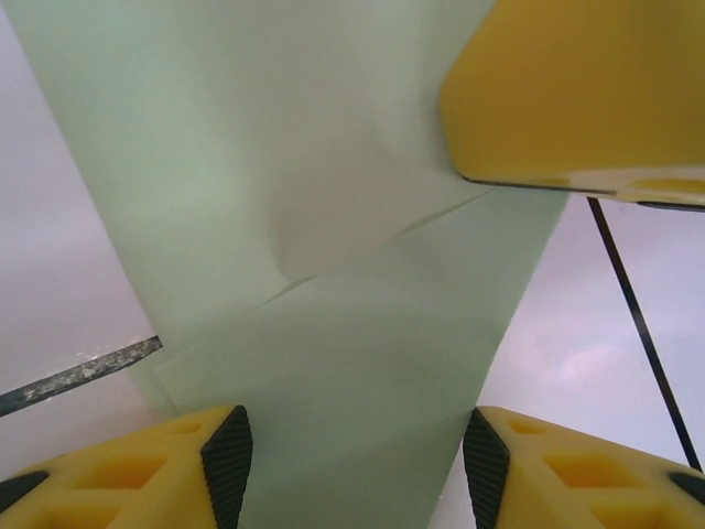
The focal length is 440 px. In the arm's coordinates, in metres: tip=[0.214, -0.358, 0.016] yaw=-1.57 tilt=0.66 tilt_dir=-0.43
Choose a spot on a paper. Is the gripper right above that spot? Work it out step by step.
Paper: pixel (356, 371)
Spot straight below the gripper: (344, 417)
Offset right in the image ≈ 0.003 m
Offset up in the image ≈ 0.010 m
Image right, in the arm's axes = (cos(yaw), sin(yaw)) = (cos(-1.57), sin(-1.57)) = (0.001, -1.000)
Image up, in the arm's axes = (-sin(yaw), cos(yaw)) = (1.000, 0.001)
Move = offset right × image right + offset up × image up = 0.003 × (0.001, -1.000) + 0.010 × (1.000, 0.001) = (0.010, -0.003) m
Goal = tip + move = (0.214, -0.358) + (0.010, -0.003) = (0.224, -0.361) m
Length of the move = √(0.010² + (-0.003)²) = 0.010 m
Lined up (within 0.02 m)? 0.010 < 0.02, so yes
